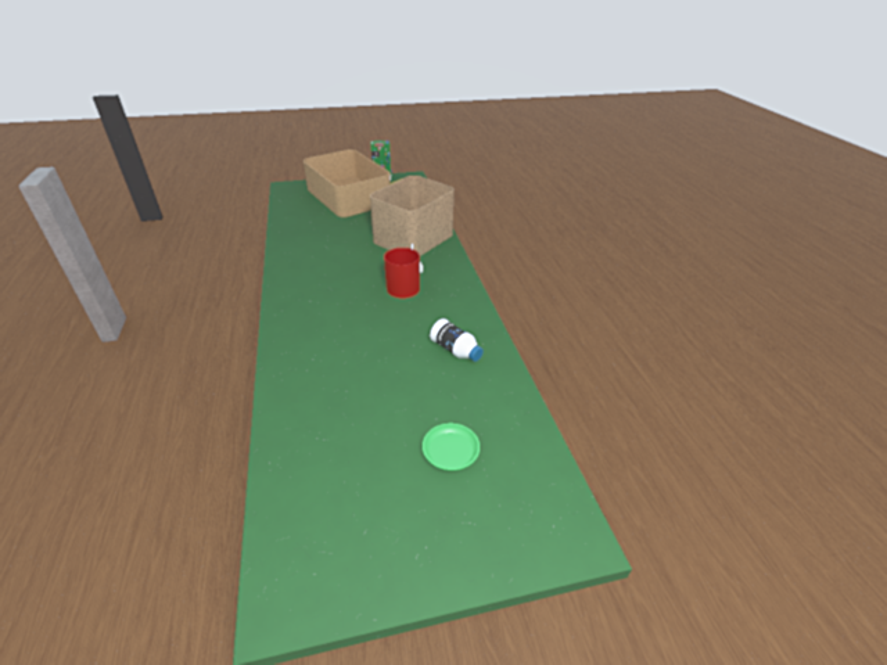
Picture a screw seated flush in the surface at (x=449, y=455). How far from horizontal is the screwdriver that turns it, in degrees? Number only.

90

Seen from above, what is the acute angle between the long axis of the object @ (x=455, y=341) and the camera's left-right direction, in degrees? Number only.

44

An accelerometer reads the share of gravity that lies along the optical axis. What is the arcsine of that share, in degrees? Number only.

39

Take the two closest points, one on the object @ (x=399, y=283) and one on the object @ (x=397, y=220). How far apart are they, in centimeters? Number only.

10.4

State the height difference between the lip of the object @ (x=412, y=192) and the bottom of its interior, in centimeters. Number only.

13.2

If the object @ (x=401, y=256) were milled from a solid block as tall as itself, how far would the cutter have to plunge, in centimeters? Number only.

8.8

